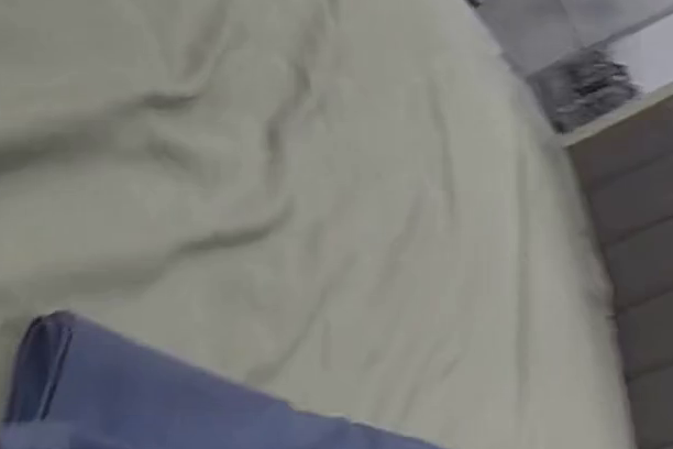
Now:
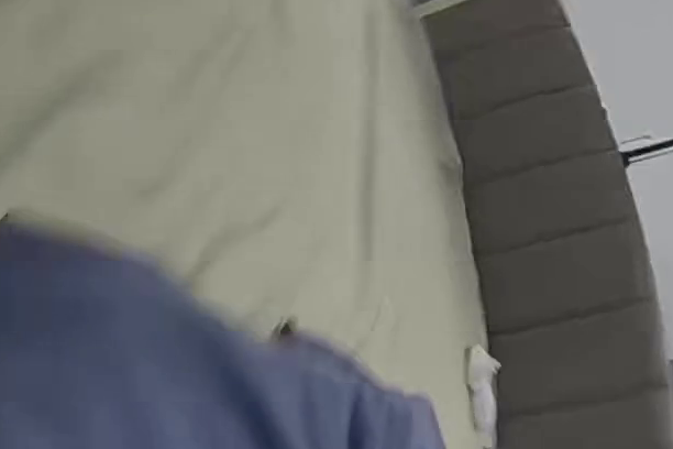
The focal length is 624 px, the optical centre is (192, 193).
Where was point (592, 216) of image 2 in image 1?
out of view
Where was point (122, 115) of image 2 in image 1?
[352, 302]
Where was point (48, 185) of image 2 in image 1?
[314, 360]
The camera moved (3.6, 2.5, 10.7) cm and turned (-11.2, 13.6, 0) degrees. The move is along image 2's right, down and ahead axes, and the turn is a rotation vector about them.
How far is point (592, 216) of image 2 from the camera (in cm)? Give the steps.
Same point in image 1: out of view, so can't triangulate
Estimated depth ≈ 108.5 cm
